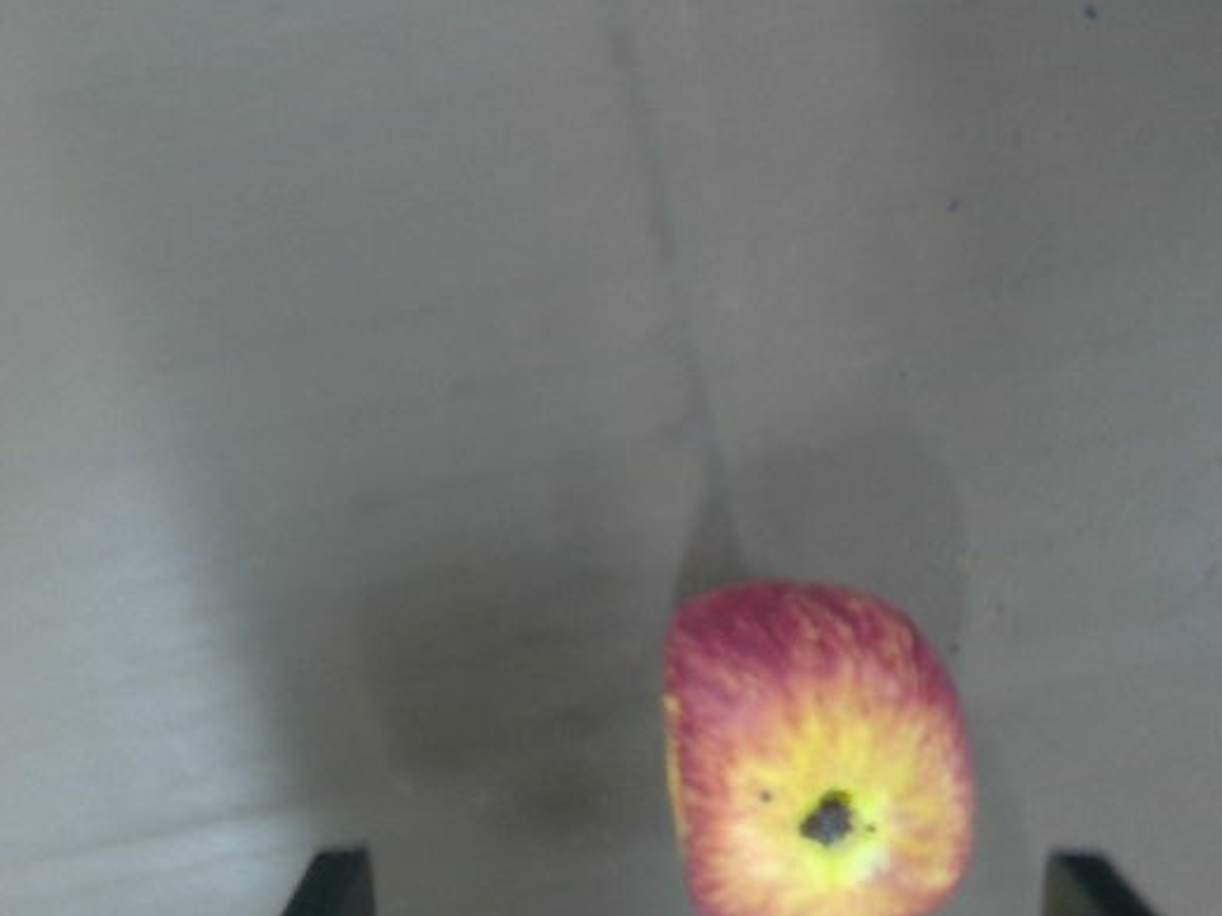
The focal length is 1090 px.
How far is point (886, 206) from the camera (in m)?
0.244
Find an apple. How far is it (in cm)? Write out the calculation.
Position in the image: (820, 782)
Opposite edges: (670, 782), (969, 745)
Size in the image = sqrt((969 - 670)^2 + (782 - 745)^2) = 301 px
Actual size: about 5.7 cm
Depth = focal length * actual size / size in the image = 1090 * 5.7 / 301 = 20.6 cm
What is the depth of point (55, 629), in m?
0.256
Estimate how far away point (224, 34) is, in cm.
23.6
